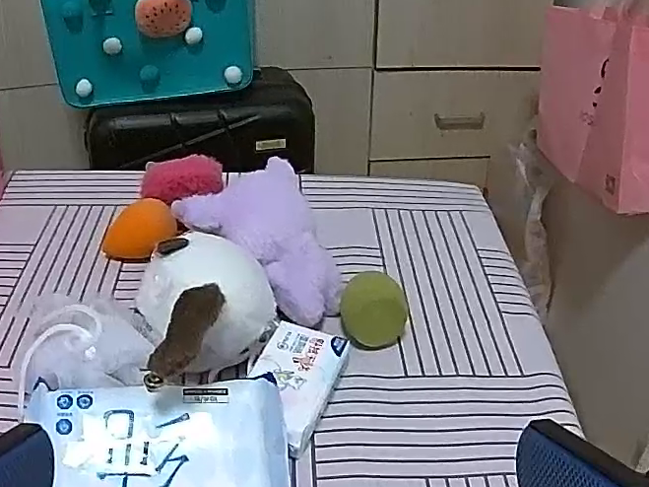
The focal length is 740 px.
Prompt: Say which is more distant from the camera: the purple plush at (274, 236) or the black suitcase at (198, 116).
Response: The black suitcase sits farther back.

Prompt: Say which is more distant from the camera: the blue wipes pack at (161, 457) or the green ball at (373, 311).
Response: The green ball sits farther back.

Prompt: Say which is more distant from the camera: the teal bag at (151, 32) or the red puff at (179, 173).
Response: The teal bag sits farther back.

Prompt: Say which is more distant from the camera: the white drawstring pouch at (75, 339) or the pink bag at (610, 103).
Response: The pink bag sits farther back.

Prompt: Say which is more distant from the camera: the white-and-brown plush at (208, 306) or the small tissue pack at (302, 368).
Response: The small tissue pack sits farther back.

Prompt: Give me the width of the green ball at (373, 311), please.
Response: About 41 millimeters.

